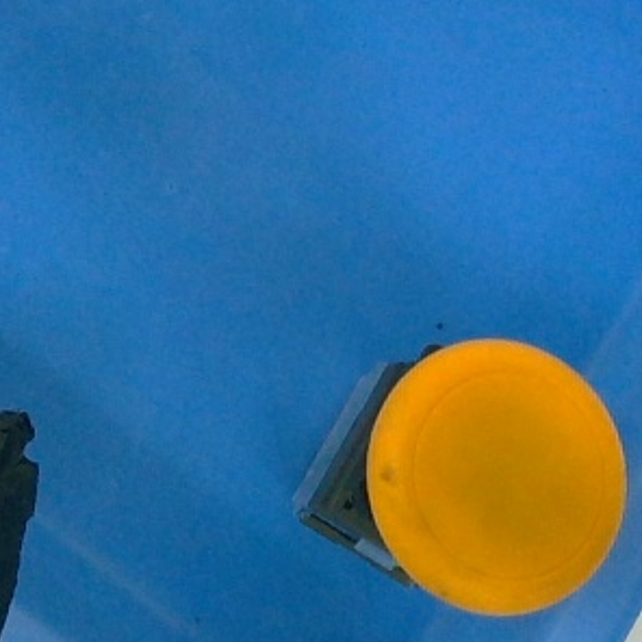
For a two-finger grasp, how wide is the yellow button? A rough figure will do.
4cm
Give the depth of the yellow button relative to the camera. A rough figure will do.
12cm
